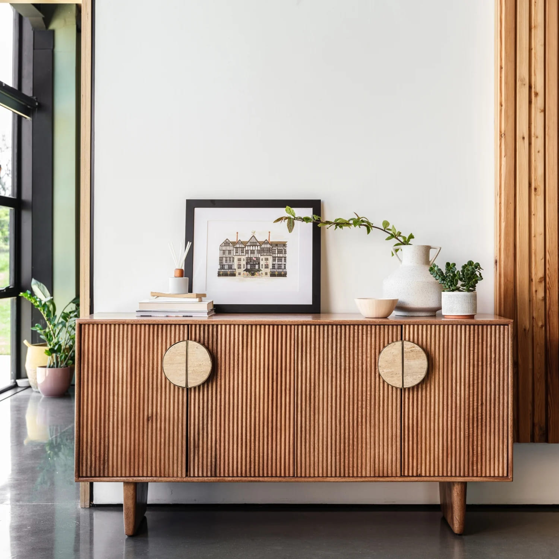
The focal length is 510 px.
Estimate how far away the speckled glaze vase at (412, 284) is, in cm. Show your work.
Opposite edges: (412, 244), (412, 315)
True size ≈ 30.8 cm
Size in pixels = 315 − 244 = 71 px
Distance from the camera = focal length × true size / size in pixels = 510 × 30.8 / 71 = 221.2 cm
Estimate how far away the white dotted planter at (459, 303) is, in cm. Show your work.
Opposite edges: (441, 304), (476, 304)
True size ≈ 14.3 cm
Size in pixels = 476 − 441 = 35 px
Distance from the camera = focal length × true size / size in pixels = 510 × 14.3 / 35 = 208.4 cm
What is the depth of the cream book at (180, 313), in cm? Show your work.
Opposite edges: (135, 314), (214, 312)
True size ≈ 32.7 cm
Size in pixels = √((214 − 135)² + (314 − 312)²) = 79 px
Distance from the camera = focal length × true size / size in pixels = 510 × 32.7 / 79 = 211.1 cm
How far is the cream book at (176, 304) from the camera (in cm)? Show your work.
Opposite edges: (138, 304), (212, 304)
True size ≈ 31.1 cm
Size in pixels = 212 − 138 = 74 px
Distance from the camera = focal length × true size / size in pixels = 510 × 31.1 / 74 = 214.3 cm
